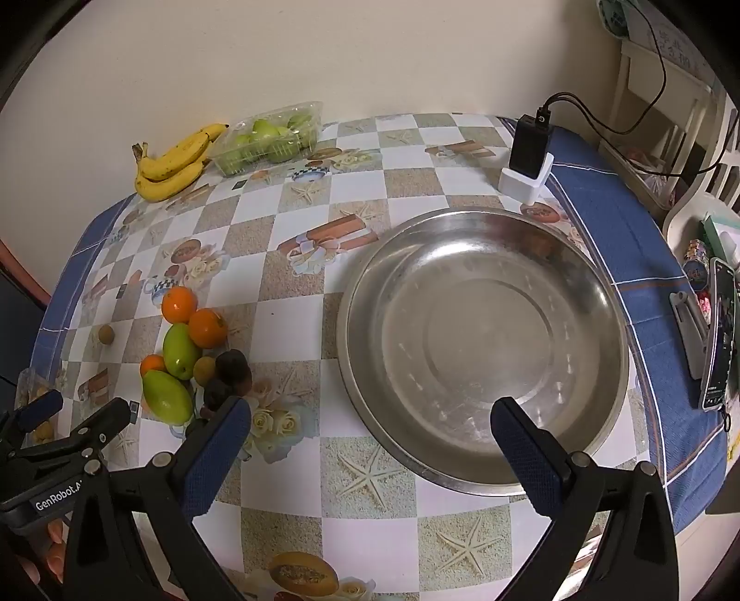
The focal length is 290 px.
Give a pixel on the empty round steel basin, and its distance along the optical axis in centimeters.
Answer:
(486,342), 21.1 centimeters

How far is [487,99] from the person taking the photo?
1.206ft

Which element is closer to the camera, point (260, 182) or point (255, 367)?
point (255, 367)

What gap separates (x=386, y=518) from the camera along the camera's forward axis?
0.16 meters

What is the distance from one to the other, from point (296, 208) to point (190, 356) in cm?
20.4

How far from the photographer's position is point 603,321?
0.592 feet

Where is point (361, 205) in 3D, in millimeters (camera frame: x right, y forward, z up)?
(-8, 299, 126)

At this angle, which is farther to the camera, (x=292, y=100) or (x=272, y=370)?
(x=292, y=100)

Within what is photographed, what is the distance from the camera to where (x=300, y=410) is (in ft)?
0.67

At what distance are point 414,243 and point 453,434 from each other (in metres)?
0.16

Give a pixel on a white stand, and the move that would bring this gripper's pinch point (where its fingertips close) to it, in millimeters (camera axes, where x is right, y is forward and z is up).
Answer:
(520, 185), offset (172, 136, 189)

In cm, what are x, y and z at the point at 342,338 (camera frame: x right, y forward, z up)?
(-1.8, 19.1, -1.4)

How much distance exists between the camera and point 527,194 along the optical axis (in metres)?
0.27

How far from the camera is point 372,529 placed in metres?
0.15

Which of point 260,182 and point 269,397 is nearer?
point 269,397

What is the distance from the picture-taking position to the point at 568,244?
0.679 feet

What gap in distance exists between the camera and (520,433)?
8.0 centimetres

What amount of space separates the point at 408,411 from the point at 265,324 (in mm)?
144

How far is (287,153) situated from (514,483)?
18.27 inches
